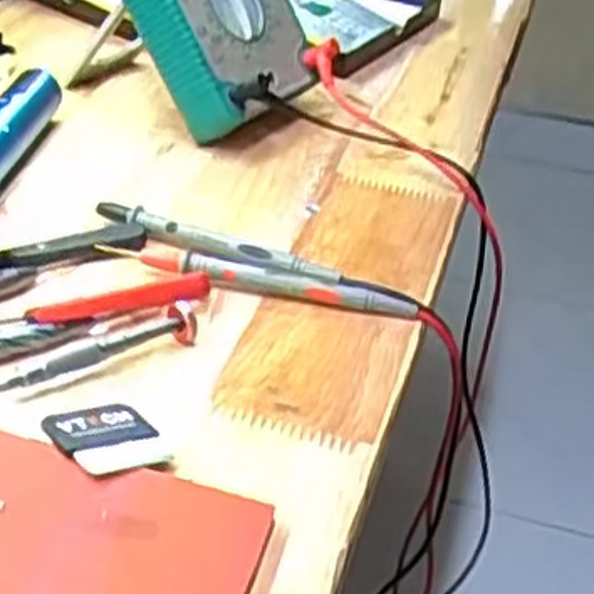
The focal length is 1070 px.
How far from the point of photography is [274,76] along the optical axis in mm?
642

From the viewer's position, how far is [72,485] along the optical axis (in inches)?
14.15

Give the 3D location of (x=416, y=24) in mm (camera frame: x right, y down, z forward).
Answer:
(87, -201, 820)

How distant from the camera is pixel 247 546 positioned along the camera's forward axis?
348mm

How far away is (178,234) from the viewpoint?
20.29 inches

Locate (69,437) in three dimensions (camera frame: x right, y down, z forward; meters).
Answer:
(-0.082, 0.051, 0.379)

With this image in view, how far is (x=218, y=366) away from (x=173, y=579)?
13.7 cm

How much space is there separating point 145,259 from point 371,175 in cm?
17.0

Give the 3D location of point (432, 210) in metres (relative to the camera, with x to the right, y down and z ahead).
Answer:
(0.073, -0.046, 0.597)

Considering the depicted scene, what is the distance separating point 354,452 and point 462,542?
1.070 ft

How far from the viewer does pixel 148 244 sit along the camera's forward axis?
1.692ft

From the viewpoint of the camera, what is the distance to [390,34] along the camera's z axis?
2.578ft

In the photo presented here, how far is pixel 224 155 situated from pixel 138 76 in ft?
0.34

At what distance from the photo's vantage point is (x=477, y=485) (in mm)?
704

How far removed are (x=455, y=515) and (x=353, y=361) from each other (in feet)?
0.93

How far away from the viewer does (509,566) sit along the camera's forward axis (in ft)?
4.52

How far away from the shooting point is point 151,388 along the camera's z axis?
0.42m

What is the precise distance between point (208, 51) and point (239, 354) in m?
0.21
